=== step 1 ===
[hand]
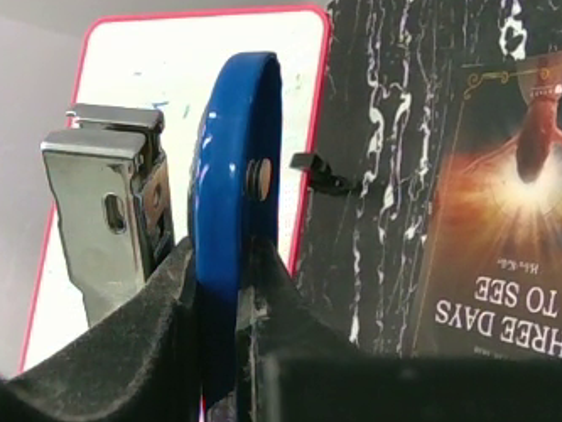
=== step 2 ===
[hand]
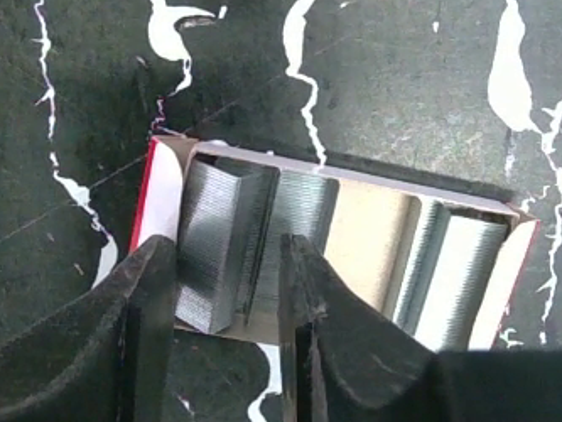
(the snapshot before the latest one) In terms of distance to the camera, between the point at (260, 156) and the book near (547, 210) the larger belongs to the book near (547, 210).
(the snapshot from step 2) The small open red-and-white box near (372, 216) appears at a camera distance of 15.3 cm.
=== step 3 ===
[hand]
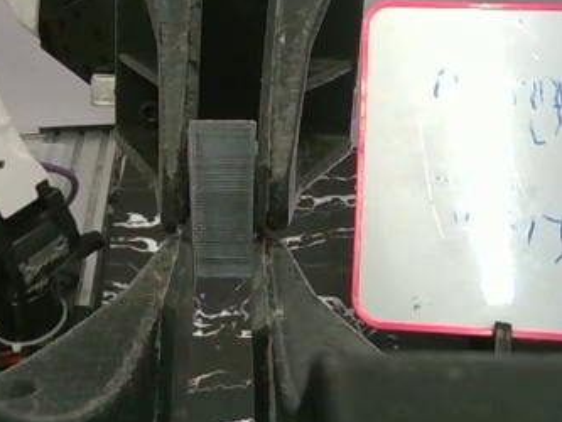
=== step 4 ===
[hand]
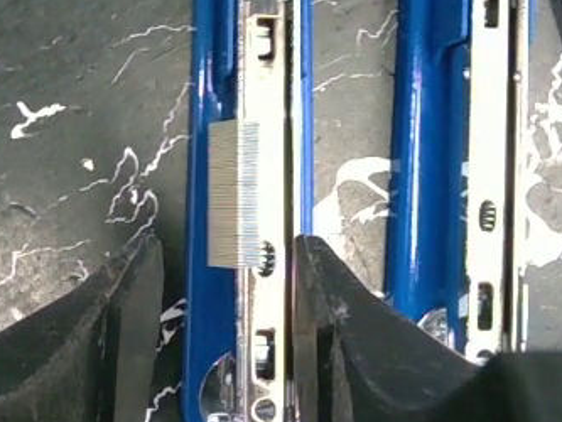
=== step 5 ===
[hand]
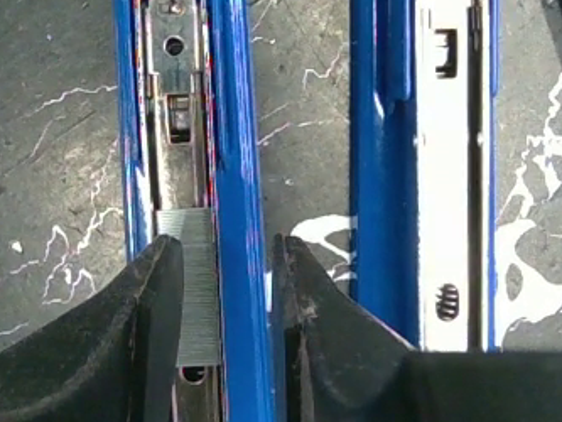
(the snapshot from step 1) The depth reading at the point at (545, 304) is 38.9 cm.
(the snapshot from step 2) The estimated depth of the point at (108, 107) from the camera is 14.7 cm.
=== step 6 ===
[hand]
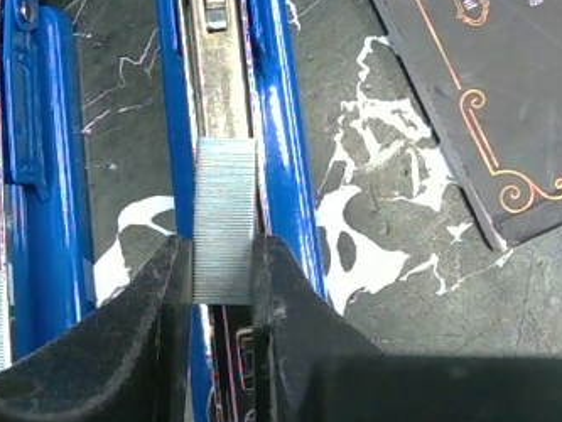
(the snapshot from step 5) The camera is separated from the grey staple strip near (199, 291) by 16.3 cm.
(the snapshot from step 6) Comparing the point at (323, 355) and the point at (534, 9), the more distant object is the point at (534, 9).
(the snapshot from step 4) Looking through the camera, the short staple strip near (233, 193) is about 17.9 cm away.
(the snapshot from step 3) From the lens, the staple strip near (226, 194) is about 13.9 cm away.
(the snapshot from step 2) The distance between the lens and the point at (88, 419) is 7.5 cm.
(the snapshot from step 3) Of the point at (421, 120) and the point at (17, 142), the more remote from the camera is the point at (421, 120).
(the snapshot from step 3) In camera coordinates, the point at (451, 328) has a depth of 60.0 cm.
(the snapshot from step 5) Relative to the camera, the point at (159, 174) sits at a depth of 15.9 cm.
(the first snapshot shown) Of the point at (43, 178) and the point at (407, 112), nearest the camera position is the point at (407, 112).
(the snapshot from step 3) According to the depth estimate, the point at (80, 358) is 8.4 cm from the camera.
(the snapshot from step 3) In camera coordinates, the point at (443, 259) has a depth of 61.3 cm.
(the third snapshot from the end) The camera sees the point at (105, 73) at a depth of 20.2 cm.
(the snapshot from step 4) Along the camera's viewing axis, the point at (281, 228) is 18.4 cm out.
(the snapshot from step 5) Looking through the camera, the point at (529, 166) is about 18.9 cm away.
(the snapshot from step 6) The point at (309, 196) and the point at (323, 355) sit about 9.5 cm from each other.
